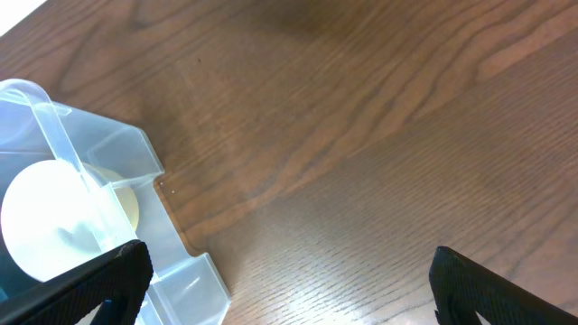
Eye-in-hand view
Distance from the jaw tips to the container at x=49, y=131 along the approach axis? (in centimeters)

12.6 cm

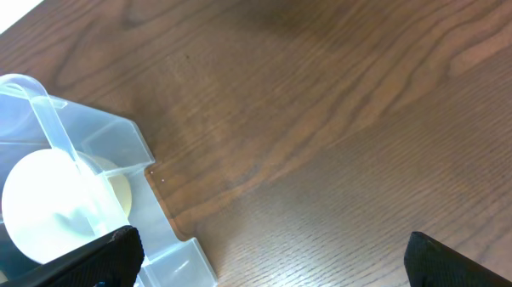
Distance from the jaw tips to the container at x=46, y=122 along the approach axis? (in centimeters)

12.6 cm

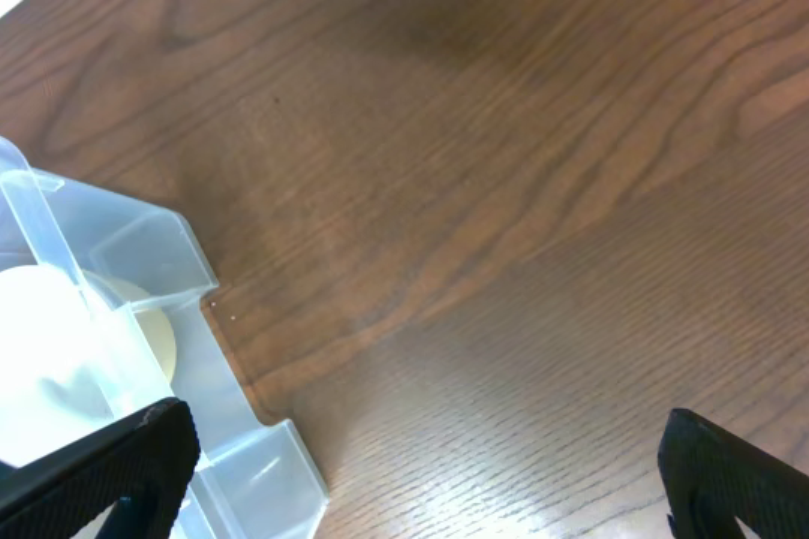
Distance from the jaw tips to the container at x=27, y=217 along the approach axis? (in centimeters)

12.5 cm

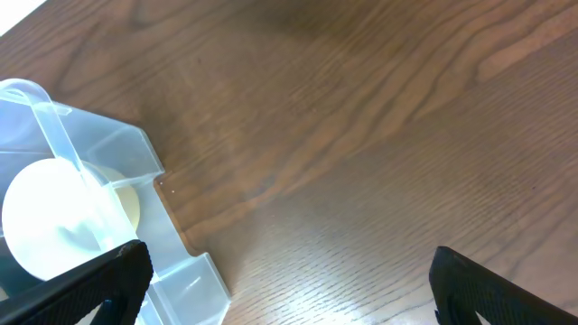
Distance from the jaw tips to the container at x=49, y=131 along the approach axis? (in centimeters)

12.6 cm

